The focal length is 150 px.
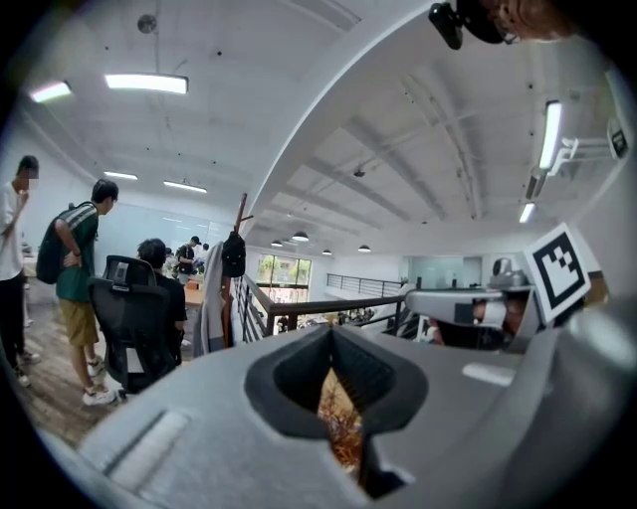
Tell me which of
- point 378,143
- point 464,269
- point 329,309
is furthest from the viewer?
point 464,269

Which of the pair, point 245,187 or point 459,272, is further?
point 459,272

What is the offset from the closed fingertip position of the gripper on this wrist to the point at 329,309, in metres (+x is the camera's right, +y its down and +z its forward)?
(0.031, 0.385, 0.994)

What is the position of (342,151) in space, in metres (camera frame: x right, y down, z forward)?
(0.383, -2.168, 2.844)

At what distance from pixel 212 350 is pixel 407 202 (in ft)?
18.893

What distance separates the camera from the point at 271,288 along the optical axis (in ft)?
22.149

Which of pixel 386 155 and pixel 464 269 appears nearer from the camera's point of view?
pixel 386 155

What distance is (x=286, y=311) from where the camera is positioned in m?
0.895

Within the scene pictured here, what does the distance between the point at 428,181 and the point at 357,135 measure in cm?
236.0

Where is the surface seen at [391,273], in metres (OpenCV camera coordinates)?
(3.051, 0.977, 6.500)

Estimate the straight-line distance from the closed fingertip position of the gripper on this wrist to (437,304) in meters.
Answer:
0.112

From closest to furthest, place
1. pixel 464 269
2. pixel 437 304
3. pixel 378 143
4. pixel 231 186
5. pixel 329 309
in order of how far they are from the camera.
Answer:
pixel 437 304 < pixel 329 309 < pixel 378 143 < pixel 231 186 < pixel 464 269

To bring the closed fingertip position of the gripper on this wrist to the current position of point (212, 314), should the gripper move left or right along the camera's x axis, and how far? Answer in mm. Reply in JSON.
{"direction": "left", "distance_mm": 719}

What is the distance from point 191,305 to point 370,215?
20.255ft

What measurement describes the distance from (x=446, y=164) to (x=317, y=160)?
296.2cm

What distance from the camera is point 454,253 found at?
190.61 inches

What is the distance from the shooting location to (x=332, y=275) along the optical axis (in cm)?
733.9

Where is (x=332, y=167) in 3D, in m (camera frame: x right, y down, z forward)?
(0.199, -2.130, 3.444)

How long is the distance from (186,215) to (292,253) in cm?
451.1

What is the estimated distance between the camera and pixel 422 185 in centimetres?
343.6

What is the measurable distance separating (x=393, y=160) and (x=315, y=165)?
5.936 feet

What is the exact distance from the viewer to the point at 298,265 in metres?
7.152

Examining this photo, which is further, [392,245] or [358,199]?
[392,245]

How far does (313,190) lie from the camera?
4590mm

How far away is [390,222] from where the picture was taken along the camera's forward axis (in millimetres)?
6459

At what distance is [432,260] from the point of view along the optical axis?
19.948ft

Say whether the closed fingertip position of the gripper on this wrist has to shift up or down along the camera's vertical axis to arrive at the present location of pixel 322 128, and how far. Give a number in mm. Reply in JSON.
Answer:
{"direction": "up", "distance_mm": 901}
